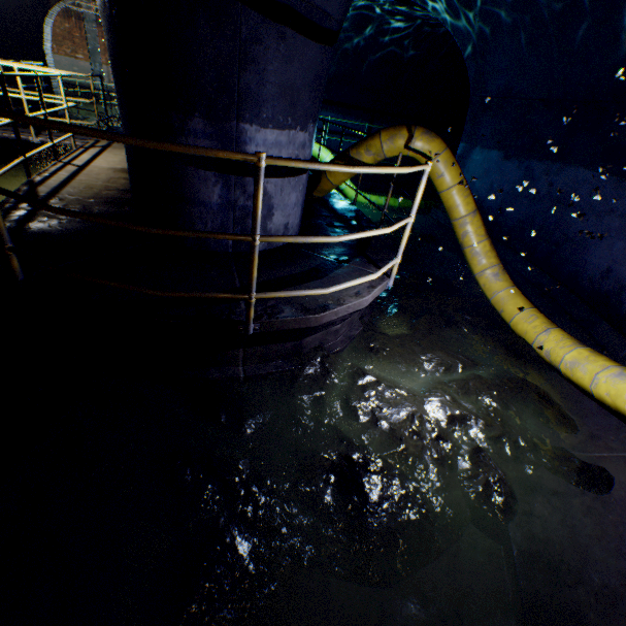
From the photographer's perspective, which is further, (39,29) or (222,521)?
(39,29)

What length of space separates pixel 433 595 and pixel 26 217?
5.15 m

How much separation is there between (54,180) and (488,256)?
6519 millimetres

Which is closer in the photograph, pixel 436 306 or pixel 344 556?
pixel 344 556

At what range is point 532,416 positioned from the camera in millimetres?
3515

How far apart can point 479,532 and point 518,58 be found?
7846mm

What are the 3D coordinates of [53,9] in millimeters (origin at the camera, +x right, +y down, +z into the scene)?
(-8820, -10277, 11277)

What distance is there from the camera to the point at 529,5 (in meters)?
5.50

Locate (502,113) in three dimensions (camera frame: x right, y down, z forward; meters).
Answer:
(3.91, -4.10, 6.91)

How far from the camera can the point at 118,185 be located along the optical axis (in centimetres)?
516

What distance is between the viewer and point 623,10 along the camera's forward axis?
4384 mm

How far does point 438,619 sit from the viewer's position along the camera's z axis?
204 centimetres

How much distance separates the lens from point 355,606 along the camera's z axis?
6.64 feet

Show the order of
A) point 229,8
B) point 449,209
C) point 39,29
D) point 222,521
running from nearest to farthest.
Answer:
point 222,521
point 229,8
point 449,209
point 39,29

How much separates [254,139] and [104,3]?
5.31ft

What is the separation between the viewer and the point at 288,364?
3354 millimetres

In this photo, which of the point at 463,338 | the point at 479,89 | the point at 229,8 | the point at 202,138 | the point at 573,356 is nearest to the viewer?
the point at 229,8

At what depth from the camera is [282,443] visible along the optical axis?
9.15 ft

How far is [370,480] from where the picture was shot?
7.91ft

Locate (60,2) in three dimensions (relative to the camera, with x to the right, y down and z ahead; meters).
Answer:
(-8.50, -10.43, 11.18)

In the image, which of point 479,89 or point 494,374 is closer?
point 494,374

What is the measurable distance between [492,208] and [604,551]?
6.56 metres

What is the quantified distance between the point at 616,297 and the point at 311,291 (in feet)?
14.7
